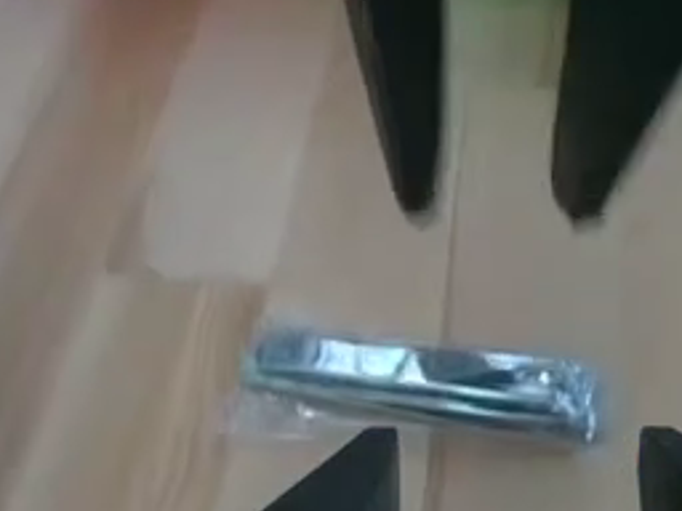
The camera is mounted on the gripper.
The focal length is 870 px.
Quick one: depth of pixel <334, 62>? Use mm.
=> 275 millimeters
Work out how far pixel <550, 38> is from pixel <582, 469>. Use mm.
=> 150 millimeters
For this photo, is pixel <550, 38> or pixel <526, 485> closer to the camera?
=> pixel <526, 485>
Verify: pixel <110, 222> has smaller depth from the camera than pixel <432, 435>. Return a boolean.
=> false
Which is further off, pixel <73, 381> or pixel <582, 469>?
=> pixel <73, 381>
I need the actual distance from pixel <432, 435> to pixel <73, 381>, not the on-screen one. Use mm.
=> 85 millimeters
